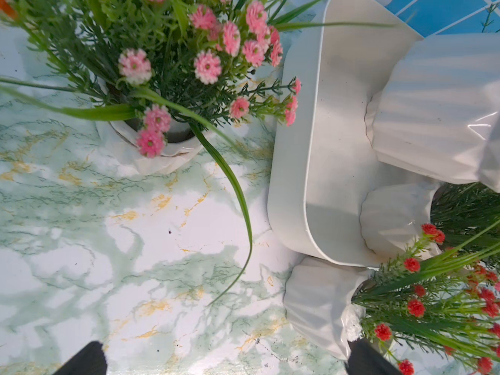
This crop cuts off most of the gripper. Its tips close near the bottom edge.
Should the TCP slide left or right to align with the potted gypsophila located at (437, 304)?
Relative to the gripper, the potted gypsophila located at (437, 304) is on the right.
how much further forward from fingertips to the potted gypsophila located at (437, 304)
To be level with the potted gypsophila located at (437, 304), the gripper must still advance 0.075 m.
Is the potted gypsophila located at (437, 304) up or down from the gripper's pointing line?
In the gripper's own frame, pointing straight at the potted gypsophila located at (437, 304) requires the gripper to move down.
